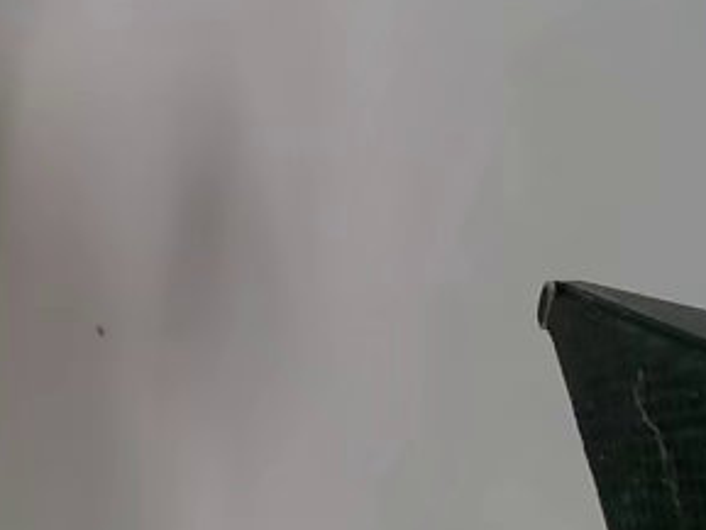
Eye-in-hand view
<question>Am I right that the surface at 1,116 is closer to the camera than the surface at 13,374, or not? Answer yes or no.</question>
<answer>No.</answer>
<question>From this vantage point, how far off is the surface at 164,137? (in centimeters)</question>
<answer>18.7 centimeters.</answer>
<question>What is the Euclidean distance between the surface at 384,355 and the surface at 1,116? (in centimeters)</question>
<answer>8.7 centimeters.</answer>
<question>Which is closer: the surface at 384,355, the surface at 189,74?</question>
<answer>The surface at 384,355.</answer>
<question>What depth does the camera see the surface at 221,23 at? (in centimeters)</question>
<answer>20.7 centimeters.</answer>
<question>For this image, determine the depth of the surface at 167,118. (in centimeters)</question>
<answer>19.0 centimeters.</answer>
<question>Judging from the image, how far is the surface at 164,137 from the surface at 221,23? (in centimeters)</question>
<answer>3.5 centimeters.</answer>
<question>Give an estimate of the distance between the surface at 167,118 and the surface at 13,374. (in centimeters)</question>
<answer>6.3 centimeters.</answer>
